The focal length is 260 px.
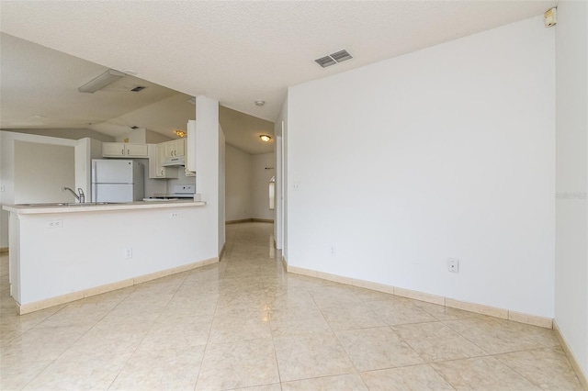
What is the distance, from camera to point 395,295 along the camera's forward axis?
8.60ft

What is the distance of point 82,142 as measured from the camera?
540 centimetres

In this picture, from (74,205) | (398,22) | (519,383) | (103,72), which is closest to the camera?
(519,383)

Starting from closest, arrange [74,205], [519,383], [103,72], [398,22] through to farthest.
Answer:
[519,383] → [398,22] → [74,205] → [103,72]

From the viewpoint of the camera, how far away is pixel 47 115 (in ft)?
15.4

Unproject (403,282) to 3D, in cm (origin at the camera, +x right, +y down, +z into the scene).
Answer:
(110, 87, 258)

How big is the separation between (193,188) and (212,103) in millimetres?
2759

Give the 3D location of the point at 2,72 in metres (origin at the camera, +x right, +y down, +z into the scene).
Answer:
(-3.25, -1.38, 2.88)

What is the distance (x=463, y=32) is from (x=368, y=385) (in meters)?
2.71

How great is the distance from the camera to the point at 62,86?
3.46 m

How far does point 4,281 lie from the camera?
3006mm

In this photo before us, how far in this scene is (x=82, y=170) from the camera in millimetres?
5473

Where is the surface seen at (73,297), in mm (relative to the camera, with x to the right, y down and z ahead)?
(-2114, 980, 2473)

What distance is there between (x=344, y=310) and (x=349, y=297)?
0.31 metres

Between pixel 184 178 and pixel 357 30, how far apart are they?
5340mm

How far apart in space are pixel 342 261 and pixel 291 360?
157 centimetres

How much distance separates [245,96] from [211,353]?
10.4 ft

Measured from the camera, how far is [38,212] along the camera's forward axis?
2189 millimetres

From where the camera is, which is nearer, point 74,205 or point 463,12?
point 463,12

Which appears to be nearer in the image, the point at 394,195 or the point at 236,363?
the point at 236,363

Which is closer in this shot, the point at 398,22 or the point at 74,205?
the point at 398,22

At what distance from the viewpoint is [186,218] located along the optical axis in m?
3.54

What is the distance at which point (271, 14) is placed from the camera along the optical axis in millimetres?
1928
